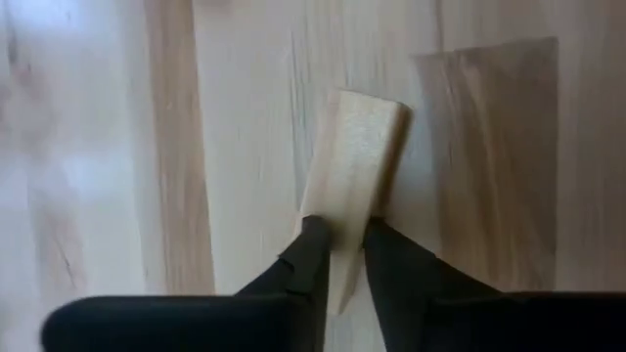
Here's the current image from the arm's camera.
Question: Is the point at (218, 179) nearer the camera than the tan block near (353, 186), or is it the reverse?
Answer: The tan block near (353, 186), it seems.

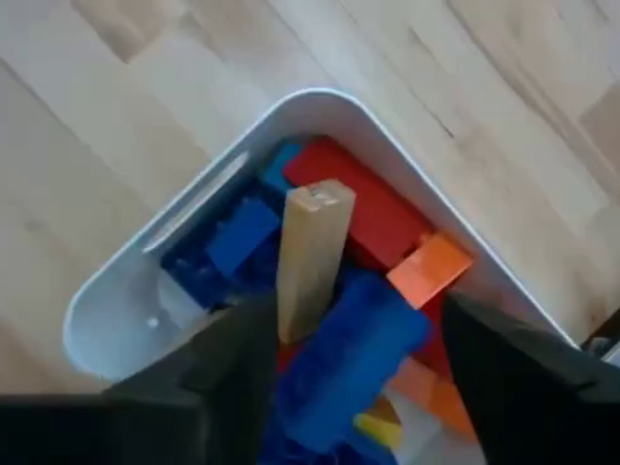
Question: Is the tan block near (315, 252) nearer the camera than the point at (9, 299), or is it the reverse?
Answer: The tan block near (315, 252), it seems.

